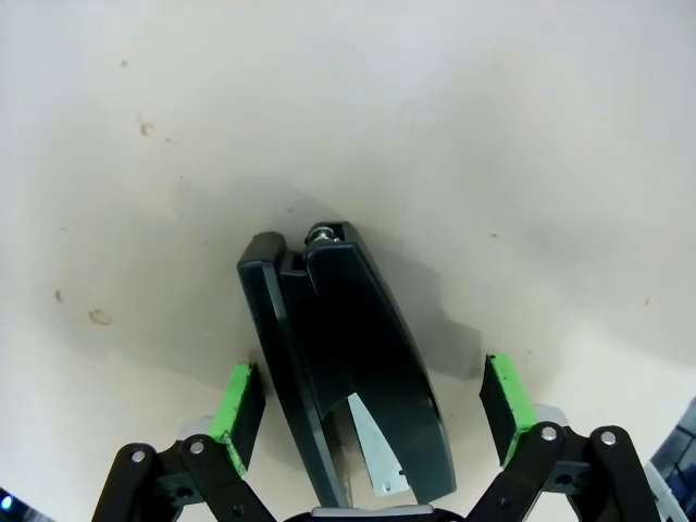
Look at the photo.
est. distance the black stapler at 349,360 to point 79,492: 21.4 cm
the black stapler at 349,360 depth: 11.5 cm
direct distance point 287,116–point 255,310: 6.1 cm
